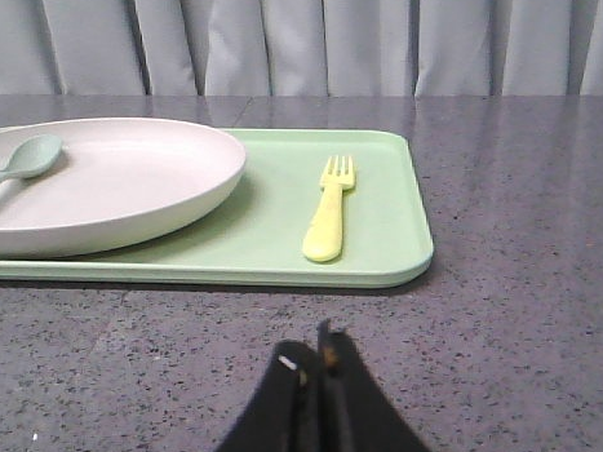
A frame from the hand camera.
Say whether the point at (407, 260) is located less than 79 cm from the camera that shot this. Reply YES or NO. YES
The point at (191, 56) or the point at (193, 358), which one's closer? the point at (193, 358)
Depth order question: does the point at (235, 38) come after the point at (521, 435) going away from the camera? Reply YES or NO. YES
